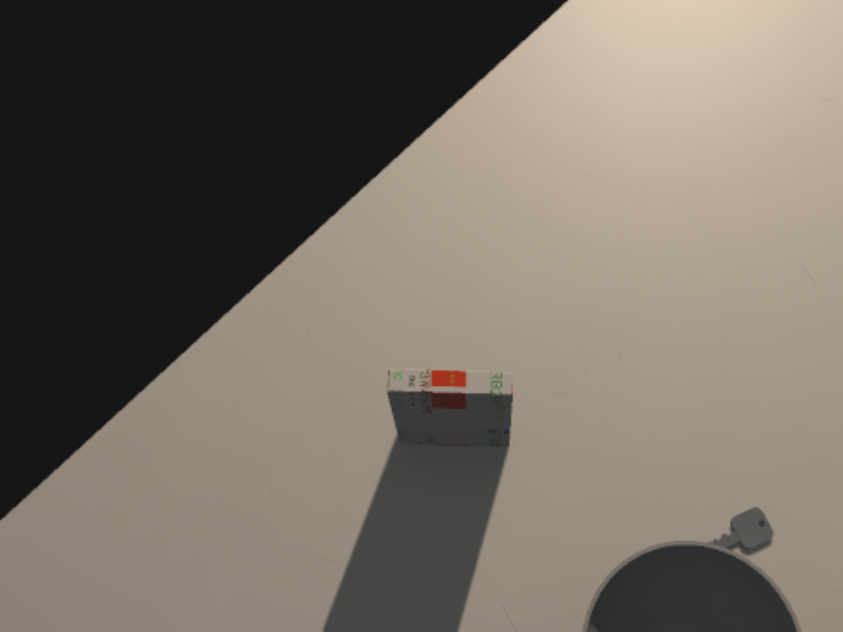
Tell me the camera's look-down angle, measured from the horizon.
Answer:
66 deg.
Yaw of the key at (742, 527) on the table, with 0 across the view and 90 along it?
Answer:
22 deg.
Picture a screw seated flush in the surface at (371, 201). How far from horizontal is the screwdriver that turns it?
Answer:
90 deg.
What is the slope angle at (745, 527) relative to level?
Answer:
1 deg.
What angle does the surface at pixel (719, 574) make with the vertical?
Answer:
32 deg.
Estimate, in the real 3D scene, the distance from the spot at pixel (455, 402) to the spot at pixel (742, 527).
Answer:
21.3 cm.
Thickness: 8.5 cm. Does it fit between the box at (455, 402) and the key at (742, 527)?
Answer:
Yes.
